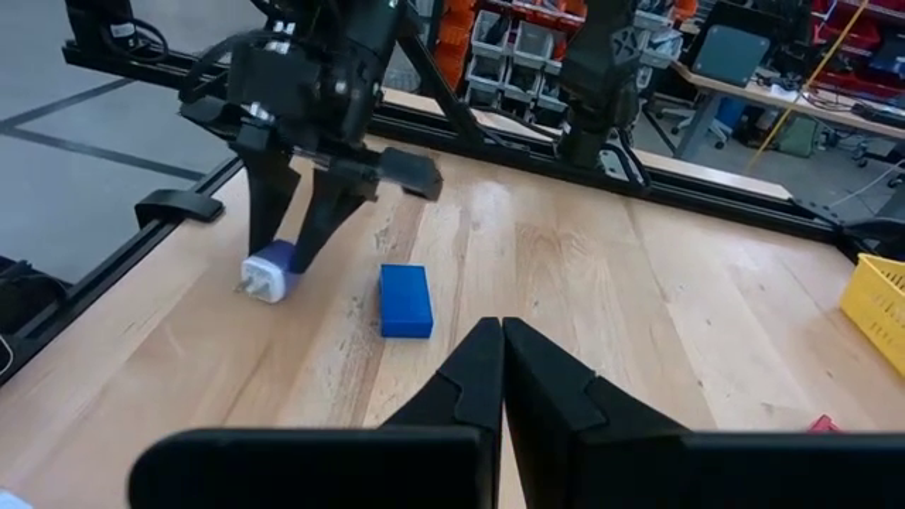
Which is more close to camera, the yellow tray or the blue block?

The blue block

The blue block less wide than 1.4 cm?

No

